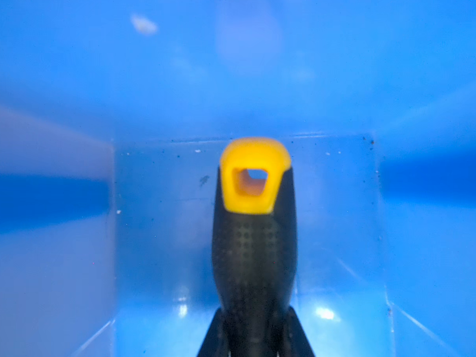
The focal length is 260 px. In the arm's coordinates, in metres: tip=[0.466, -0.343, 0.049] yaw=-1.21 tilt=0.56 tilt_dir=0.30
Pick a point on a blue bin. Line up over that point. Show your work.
Blue bin: at (422, 308)
Spot straight below the gripper: (254, 294)
Error right in the image ≈ 0.063 m
Error up in the image ≈ 0.003 m
Image right, in the arm's axes = (cos(yaw), sin(yaw)) = (cos(-1.21), sin(-1.21)) = (0.353, -0.936)
Image up, in the arm's axes = (-sin(yaw), cos(yaw)) = (0.936, 0.353)
Move = error right * image right + error up * image up = 0.063 * (0.353, -0.936) + 0.003 * (0.936, 0.353) = (0.025, -0.058) m
Goal = tip + move = (0.466, -0.343) + (0.025, -0.058) = (0.491, -0.401) m
Length of the move = sqrt(0.025^2 + (-0.058)^2) = 0.063 m
Lined up to begin with (within 0.02 m)? 0.063 >= 0.02, so no
